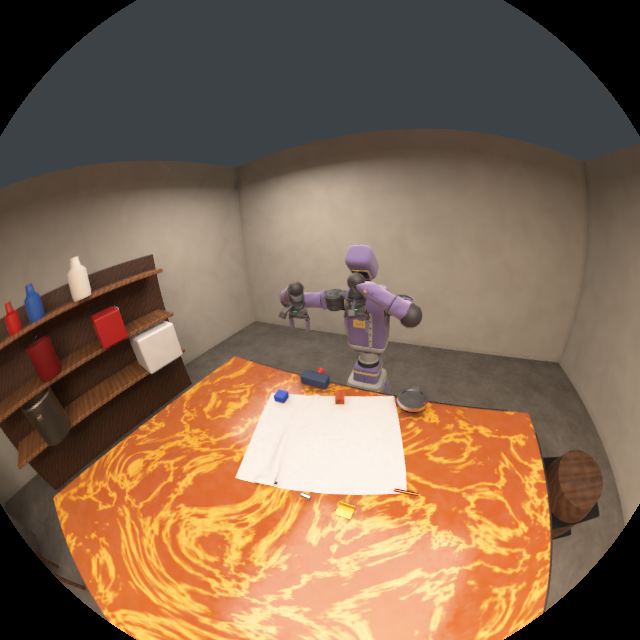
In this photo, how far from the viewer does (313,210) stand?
253.8 centimetres

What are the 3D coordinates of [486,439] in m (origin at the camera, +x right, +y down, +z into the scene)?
(0.610, 0.438, 0.569)

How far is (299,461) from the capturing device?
0.625m

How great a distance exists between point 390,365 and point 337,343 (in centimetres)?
78.9

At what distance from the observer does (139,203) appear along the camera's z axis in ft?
5.285

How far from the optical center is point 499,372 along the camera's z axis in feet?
6.119

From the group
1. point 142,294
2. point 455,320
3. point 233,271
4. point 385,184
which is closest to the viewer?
point 142,294

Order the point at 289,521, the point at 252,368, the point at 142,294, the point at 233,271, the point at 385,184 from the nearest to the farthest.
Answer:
the point at 289,521, the point at 252,368, the point at 142,294, the point at 385,184, the point at 233,271

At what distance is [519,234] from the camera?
1.568 meters

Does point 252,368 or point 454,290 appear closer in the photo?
point 252,368

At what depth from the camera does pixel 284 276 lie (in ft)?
10.210

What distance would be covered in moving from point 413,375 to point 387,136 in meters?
2.620

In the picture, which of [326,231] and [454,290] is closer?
[454,290]

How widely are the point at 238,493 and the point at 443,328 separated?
2.598 m

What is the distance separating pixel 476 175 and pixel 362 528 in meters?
2.807

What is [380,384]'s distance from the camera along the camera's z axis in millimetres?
1143

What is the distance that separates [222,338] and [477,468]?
327.9cm

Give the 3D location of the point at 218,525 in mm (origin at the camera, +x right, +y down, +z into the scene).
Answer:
(-287, 582, 389)

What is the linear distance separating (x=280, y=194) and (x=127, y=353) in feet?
8.517

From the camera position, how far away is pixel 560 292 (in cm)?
148.1

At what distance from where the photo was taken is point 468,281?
2.057 meters

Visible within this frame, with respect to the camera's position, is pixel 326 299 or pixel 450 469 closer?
pixel 450 469

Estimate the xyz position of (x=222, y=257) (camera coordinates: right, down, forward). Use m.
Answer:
(-1.399, -0.897, 2.896)
